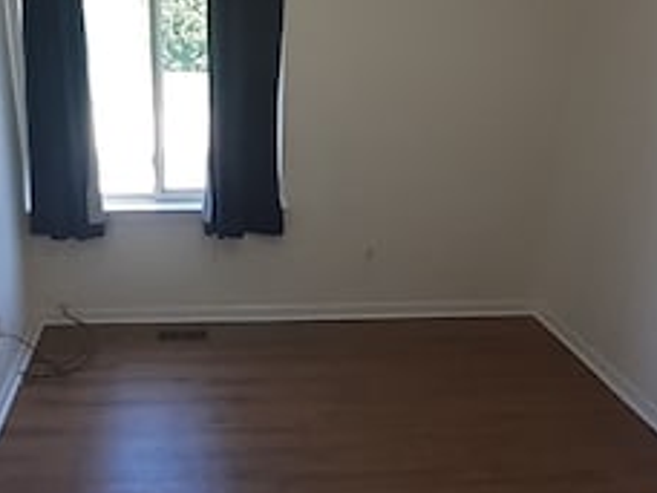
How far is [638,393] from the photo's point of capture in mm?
3470

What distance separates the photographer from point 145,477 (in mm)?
2726

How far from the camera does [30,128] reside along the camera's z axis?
3.49 metres

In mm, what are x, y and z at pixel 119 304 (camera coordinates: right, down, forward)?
(-1094, 298, 3963)

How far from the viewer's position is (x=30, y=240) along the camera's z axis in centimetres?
374

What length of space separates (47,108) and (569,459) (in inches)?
103

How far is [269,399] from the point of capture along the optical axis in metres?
3.32

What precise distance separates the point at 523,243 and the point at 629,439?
1.35 meters

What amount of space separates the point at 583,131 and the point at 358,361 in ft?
4.97

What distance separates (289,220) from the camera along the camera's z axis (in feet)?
13.2

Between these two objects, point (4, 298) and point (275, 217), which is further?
point (275, 217)

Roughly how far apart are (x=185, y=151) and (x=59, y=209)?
0.72m

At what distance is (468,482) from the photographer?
2.84 metres

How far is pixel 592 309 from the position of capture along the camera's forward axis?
384 cm

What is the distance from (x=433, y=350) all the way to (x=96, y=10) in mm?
2305

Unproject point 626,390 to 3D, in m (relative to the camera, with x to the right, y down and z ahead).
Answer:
(1.23, 0.61, 3.55)

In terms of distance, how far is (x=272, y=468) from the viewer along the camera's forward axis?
2.83 meters

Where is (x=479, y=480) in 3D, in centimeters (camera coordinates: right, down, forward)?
(51, 81, 286)

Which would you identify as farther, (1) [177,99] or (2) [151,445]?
(1) [177,99]

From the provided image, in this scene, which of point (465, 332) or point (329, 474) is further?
point (465, 332)

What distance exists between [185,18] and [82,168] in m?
0.88
